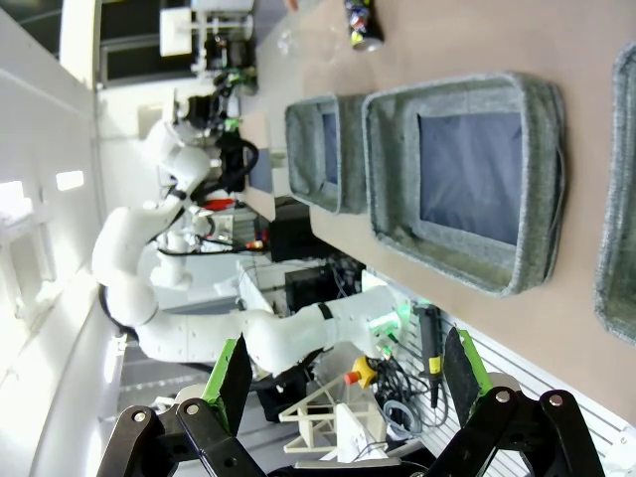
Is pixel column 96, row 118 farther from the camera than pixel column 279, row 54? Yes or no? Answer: Yes
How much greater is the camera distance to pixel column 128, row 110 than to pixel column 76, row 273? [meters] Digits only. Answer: 1.82
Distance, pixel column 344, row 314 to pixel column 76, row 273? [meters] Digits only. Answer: 3.78
